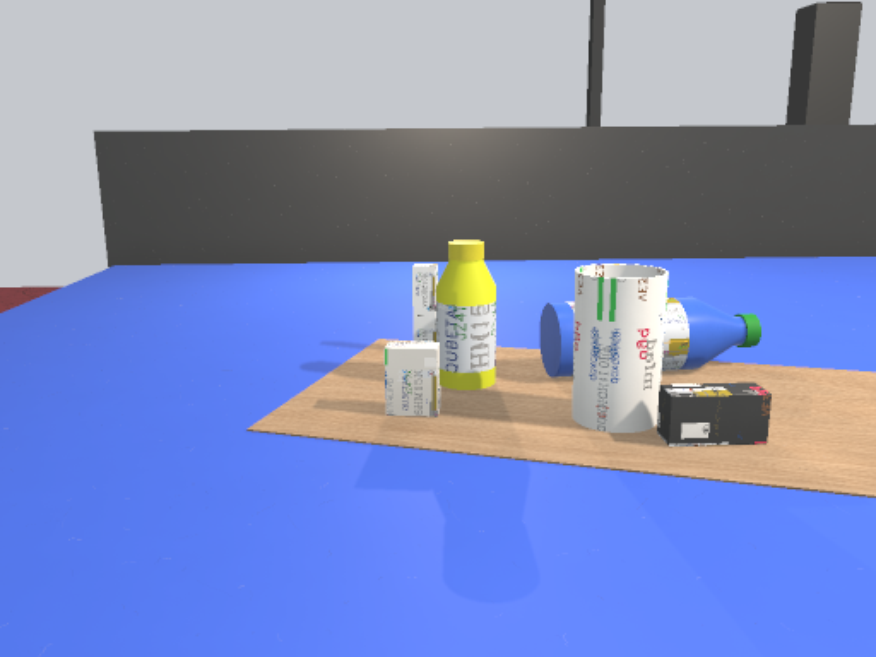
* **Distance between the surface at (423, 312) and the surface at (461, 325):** 118 mm
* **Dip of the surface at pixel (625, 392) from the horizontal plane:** 89°
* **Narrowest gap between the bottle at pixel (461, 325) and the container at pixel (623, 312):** 85 mm
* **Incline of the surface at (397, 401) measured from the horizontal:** 90°
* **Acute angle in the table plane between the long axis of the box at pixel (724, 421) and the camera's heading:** 87°
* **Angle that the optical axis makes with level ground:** 14°
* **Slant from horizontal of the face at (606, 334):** 89°
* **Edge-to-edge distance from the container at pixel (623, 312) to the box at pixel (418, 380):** 99 mm
